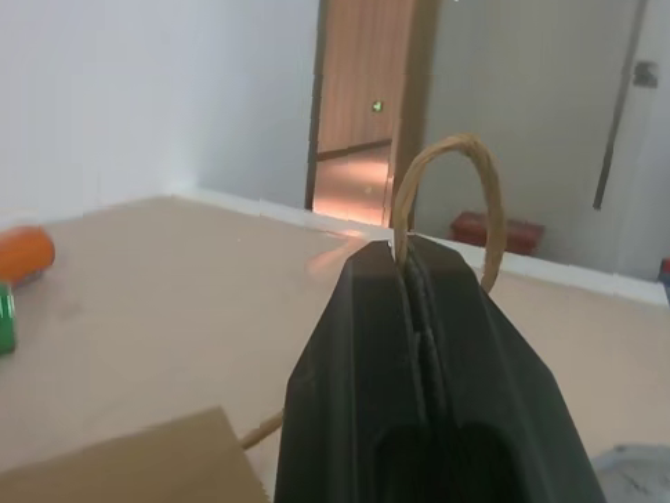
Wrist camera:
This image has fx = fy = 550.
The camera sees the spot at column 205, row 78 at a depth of 36.7 inches.
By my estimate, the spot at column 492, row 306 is 2.8 inches from the camera.
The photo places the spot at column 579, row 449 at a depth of 2.4 inches.
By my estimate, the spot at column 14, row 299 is 20.5 inches from the camera.
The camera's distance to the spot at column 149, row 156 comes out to 34.2 inches.
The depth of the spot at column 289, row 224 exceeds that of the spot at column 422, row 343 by 30.5 inches.
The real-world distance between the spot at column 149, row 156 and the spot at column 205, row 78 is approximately 7.0 inches.
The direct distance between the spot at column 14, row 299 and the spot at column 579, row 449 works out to 22.3 inches.
